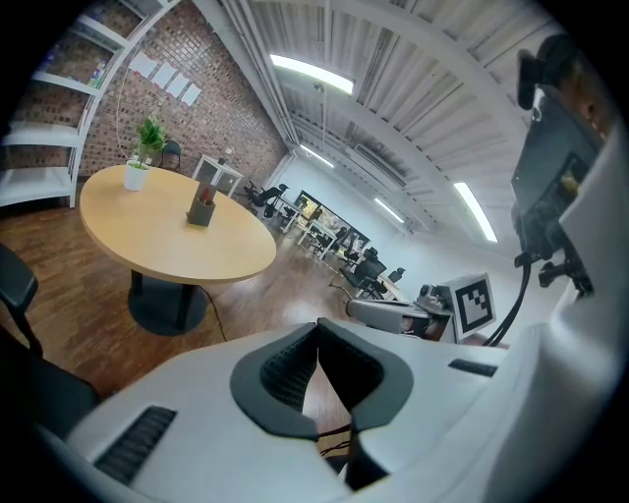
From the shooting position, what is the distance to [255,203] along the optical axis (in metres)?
3.155

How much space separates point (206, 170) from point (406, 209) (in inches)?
209.93

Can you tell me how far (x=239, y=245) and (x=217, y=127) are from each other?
290.9 cm

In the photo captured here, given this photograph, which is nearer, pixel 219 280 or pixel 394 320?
pixel 394 320

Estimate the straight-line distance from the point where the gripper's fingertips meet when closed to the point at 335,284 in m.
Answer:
3.118

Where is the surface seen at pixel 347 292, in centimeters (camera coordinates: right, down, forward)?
(69.3, 91.0, 308.2)

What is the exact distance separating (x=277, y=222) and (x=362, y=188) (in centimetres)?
293.9

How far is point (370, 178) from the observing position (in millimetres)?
3978

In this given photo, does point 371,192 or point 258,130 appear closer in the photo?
point 258,130

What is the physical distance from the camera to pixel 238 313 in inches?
42.55

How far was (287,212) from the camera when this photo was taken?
4666 millimetres

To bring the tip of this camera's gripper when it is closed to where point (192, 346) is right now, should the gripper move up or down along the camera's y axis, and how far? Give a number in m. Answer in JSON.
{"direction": "down", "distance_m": 0.524}

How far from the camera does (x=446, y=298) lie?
148 millimetres

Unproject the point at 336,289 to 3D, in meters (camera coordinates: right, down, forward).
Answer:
(0.434, 0.800, 2.936)

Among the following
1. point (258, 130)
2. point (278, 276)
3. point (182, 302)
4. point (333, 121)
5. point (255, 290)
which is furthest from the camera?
point (258, 130)

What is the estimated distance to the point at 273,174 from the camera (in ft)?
15.493

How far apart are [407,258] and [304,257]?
11.010 ft

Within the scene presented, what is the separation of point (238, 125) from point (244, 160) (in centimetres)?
107.2

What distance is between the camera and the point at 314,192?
467.7 cm

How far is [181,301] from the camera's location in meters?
0.592

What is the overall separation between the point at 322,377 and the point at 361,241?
4.318 m

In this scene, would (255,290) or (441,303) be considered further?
(255,290)

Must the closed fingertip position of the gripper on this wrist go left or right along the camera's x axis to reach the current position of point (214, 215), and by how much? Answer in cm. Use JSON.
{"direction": "left", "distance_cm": 51.0}

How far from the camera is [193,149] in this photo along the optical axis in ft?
5.825

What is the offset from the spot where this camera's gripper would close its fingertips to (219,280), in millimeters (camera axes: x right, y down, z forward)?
(-281, 33, 265)

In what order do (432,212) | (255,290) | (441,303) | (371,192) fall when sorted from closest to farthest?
(441,303) < (255,290) < (432,212) < (371,192)

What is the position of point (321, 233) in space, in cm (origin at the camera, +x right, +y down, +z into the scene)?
(19.4, -49.8, 432.3)
